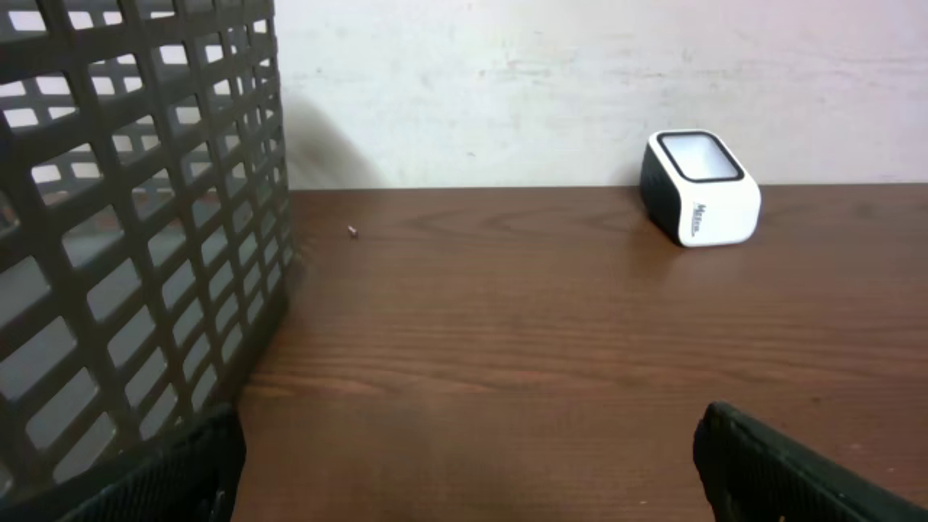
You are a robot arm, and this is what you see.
Moving straight along its axis, the tool tip reaches the level of the grey basket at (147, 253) after 97 millimeters.
Compared with the jaws, the grey basket is off to the left.
